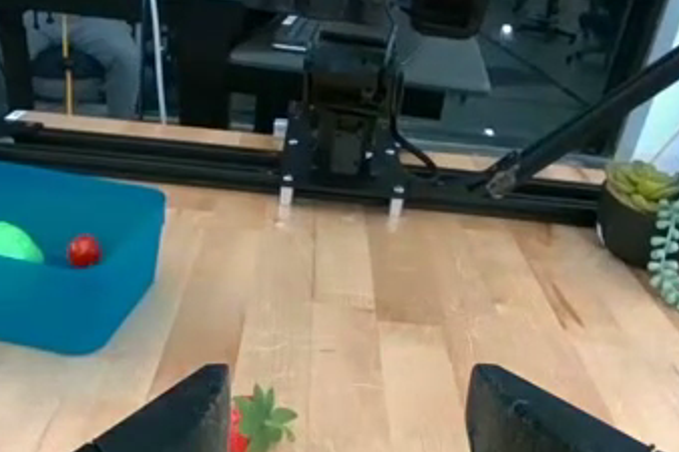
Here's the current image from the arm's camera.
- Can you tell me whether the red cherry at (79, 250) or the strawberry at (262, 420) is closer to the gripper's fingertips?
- the strawberry
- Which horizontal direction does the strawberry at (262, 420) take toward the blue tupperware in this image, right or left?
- left
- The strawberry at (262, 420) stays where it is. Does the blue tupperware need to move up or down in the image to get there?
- down
